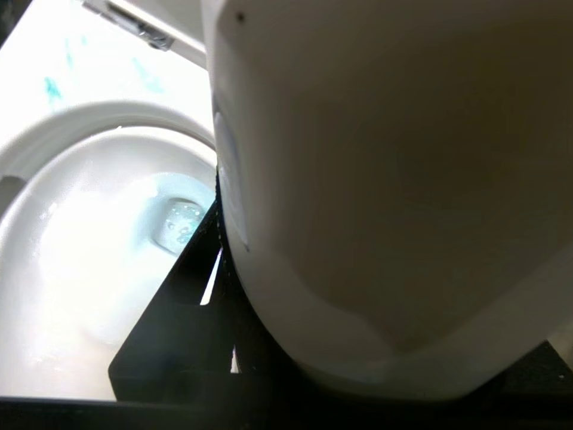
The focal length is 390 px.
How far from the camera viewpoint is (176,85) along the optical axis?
377 millimetres

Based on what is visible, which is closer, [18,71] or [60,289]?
[18,71]

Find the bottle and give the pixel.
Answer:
(415,197)

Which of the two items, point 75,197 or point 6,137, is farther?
point 75,197

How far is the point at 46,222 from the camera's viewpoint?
0.436m

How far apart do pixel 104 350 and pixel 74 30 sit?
13.89 inches

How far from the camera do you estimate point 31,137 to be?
1.201 ft

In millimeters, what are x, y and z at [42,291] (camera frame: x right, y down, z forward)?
(-279, 87, 438)

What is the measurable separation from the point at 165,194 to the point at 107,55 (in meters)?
0.191

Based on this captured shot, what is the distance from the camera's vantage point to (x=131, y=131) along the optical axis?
0.423 m

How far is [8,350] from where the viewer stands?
405 millimetres

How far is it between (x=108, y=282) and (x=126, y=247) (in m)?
0.050

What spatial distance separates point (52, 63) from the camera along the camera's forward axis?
14.42 inches

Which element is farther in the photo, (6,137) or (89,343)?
(89,343)

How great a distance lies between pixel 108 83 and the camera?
36.8cm

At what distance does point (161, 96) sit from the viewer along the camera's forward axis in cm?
37.5

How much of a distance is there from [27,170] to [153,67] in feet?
0.559

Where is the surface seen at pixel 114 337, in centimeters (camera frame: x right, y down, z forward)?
(-21.0, 14.8, 46.7)
